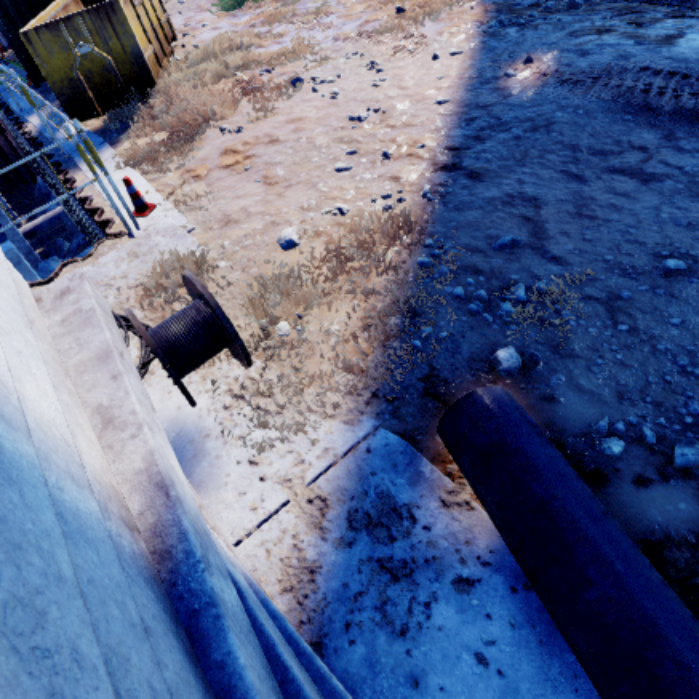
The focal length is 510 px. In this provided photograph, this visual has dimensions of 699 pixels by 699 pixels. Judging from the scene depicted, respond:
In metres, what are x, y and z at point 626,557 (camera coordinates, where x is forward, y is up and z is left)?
(2.31, -0.85, -1.13)

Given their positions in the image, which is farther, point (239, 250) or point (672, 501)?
point (239, 250)

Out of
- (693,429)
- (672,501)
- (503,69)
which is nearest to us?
(672,501)

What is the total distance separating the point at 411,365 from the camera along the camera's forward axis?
12.0 ft

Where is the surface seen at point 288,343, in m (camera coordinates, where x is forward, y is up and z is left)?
(4.10, 0.06, 0.51)

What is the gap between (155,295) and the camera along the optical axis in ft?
16.2

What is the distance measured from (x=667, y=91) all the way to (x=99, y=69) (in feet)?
28.6

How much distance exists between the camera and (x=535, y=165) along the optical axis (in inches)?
201

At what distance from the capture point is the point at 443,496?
10.1 ft

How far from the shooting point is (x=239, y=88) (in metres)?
7.98

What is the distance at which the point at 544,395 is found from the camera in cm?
337

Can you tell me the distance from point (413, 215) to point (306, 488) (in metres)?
2.88

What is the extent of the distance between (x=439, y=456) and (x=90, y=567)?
248 cm

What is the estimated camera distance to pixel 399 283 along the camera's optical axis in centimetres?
424

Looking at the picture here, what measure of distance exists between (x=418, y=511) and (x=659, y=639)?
1240 millimetres

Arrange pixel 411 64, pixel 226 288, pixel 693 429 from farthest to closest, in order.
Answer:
pixel 411 64
pixel 226 288
pixel 693 429

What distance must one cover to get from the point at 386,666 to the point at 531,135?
503cm

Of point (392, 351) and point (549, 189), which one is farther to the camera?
point (549, 189)

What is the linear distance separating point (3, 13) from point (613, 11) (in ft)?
41.1

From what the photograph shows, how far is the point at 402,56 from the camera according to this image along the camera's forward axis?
309 inches

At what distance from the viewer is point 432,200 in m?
5.05

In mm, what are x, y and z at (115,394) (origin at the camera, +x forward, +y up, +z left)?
(2038, -179, 963)

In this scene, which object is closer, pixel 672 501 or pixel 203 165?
pixel 672 501
